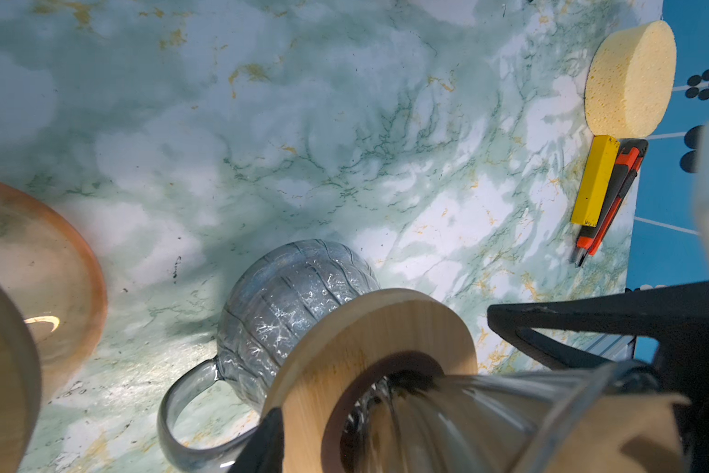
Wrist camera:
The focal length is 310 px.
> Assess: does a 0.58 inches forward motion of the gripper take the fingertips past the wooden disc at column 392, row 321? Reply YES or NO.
NO.
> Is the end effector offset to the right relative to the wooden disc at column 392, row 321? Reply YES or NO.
NO.
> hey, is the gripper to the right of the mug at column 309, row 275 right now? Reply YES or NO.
YES.
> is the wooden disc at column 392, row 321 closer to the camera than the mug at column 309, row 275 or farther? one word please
closer
